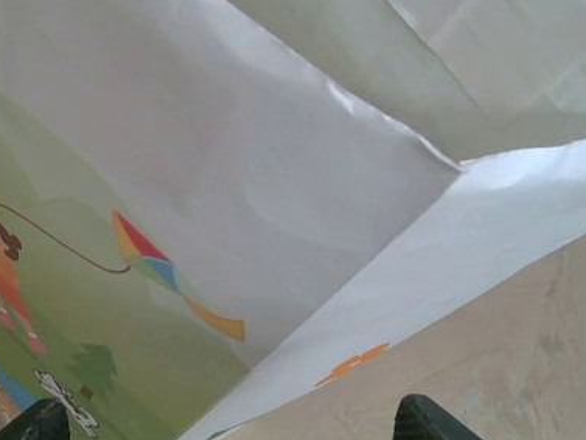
1. The spot at pixel [513, 73] and the white upright paper carrier bag at pixel [199, 157]: which one is nearer to the camera? Reply in plain English.
The white upright paper carrier bag at pixel [199, 157].
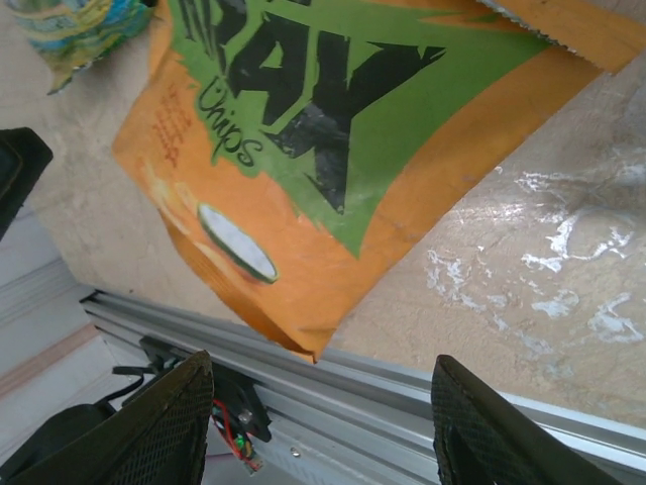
2. The spot at pixel [308, 175] and the aluminium frame rail at pixel [403, 405]: which one is nearer to the camera? Reply in plain English.
The spot at pixel [308, 175].
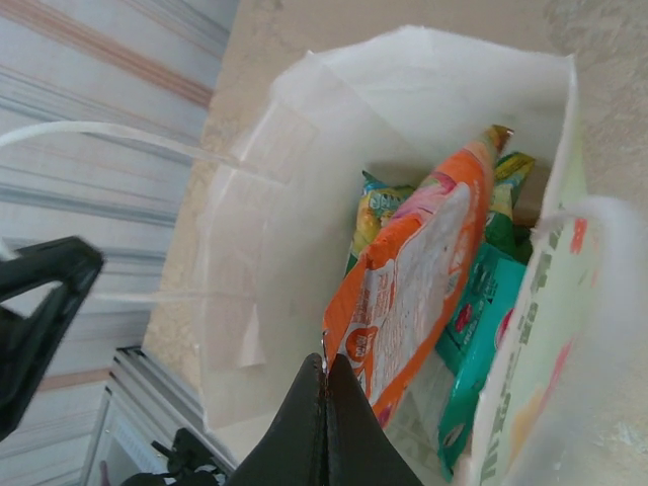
3. The spot at pixel [404, 15] and the teal packet at pixel [474, 349]: which one is nearer to the camera? Reply in plain English.
The teal packet at pixel [474, 349].
